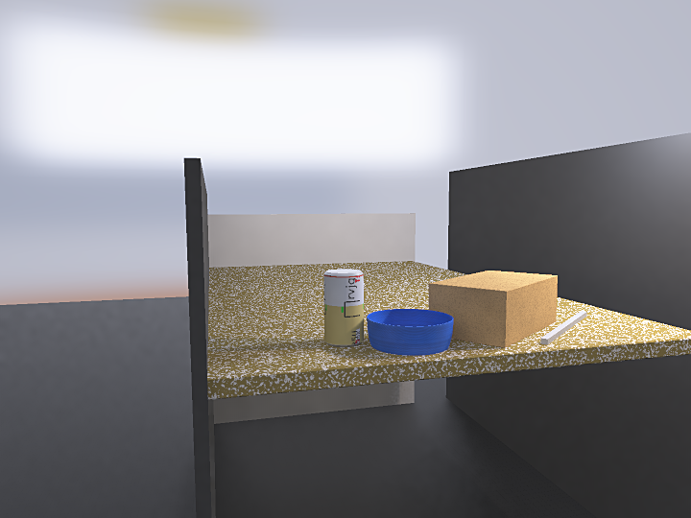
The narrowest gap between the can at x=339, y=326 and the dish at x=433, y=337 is 6 mm.
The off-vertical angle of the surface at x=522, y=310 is 0 degrees.
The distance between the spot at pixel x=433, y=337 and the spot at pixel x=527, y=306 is 214 mm.
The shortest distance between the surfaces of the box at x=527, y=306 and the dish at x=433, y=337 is 7 mm.
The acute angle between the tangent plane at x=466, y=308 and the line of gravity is 0 degrees.
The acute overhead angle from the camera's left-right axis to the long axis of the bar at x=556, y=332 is 53 degrees.
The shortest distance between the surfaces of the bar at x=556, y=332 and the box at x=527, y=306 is 25 mm.
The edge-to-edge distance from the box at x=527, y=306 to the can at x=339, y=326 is 126 mm.
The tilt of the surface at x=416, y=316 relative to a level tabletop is 87 degrees.
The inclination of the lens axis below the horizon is 5 degrees.
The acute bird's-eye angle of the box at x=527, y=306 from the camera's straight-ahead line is 40 degrees.
